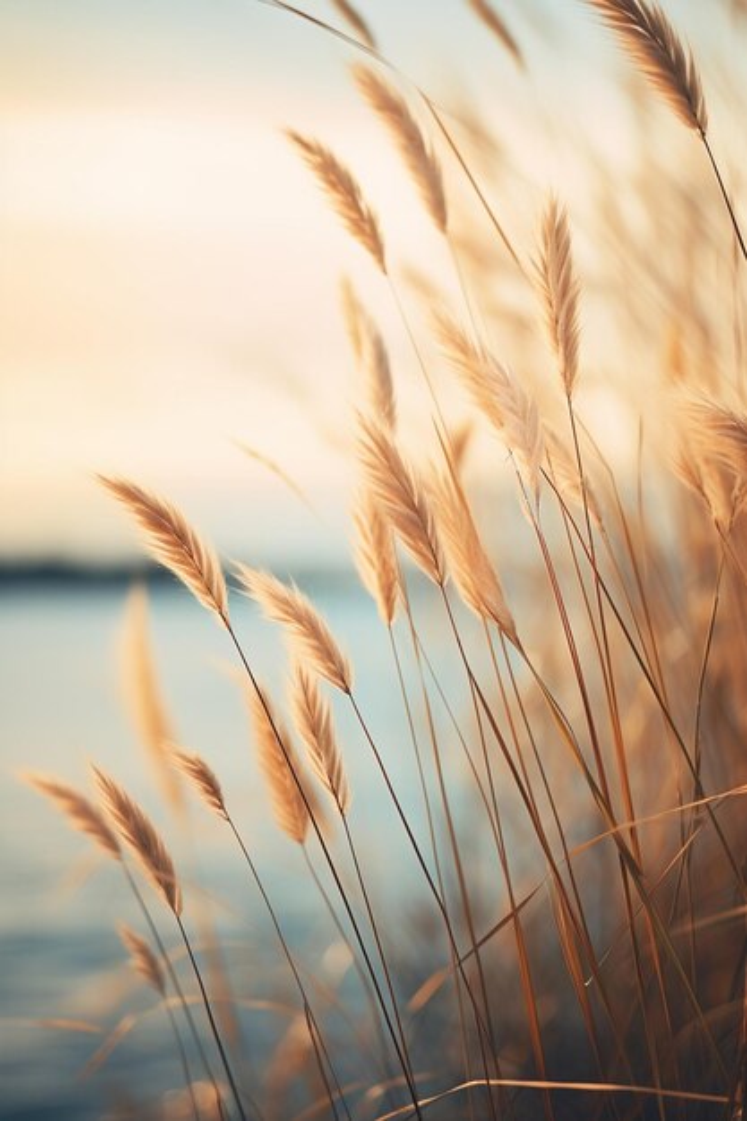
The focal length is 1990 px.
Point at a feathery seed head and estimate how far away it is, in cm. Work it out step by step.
Position in the image: (140, 838)
Endpoints: (95, 767), (181, 907)
Apparent size = sqrt((181 - 95)^2 + (907 - 767)^2) = 164 px
True size: about 7.5 cm
Depth = focal length * true size / apparent size = 1990 * 7.5 / 164 = 91.0 cm
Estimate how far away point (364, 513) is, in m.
0.91
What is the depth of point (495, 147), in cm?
132.5
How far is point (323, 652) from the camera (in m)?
0.88
